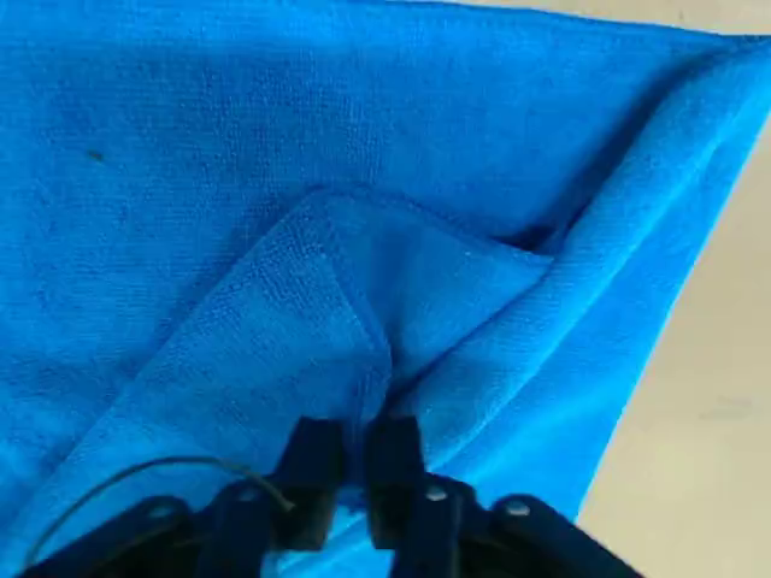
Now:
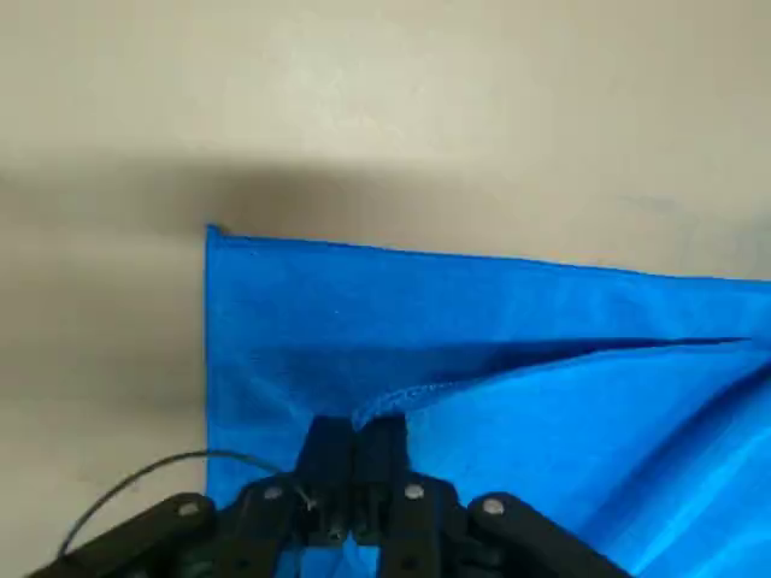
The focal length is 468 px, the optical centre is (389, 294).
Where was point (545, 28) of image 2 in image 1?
out of view
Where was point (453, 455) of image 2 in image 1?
[52, 327]
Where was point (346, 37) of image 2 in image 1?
out of view
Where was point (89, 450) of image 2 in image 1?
out of view
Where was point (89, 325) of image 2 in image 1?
out of view
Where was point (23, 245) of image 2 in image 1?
out of view
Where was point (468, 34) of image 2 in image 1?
out of view
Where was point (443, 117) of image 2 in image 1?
out of view
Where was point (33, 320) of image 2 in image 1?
out of view
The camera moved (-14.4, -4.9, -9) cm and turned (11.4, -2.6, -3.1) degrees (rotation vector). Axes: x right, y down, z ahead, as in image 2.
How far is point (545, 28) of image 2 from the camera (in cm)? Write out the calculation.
Same point in image 1: out of view, so can't triangulate
Depth by eye: about 19.8 cm
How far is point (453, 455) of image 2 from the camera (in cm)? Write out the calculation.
Same point in image 1: (52, 327)
Lens distortion: small
Corrected for the turn = (52, 327) rotated by (-11.4, 2.6, 3.1) degrees = (70, 403)
Parallax in x = 70 - 453 = -383 px
Pixels from centre = 70 - 389 = -319 px
Depth = (focal length * move right - pixels from centre * move ahead) / parallax = (468 * (-14.4) - (-319) * (-9)) / (-383) = (-6739.2 - 2871) / (-383) = -9610.2 / (-383) = 25.1 cm
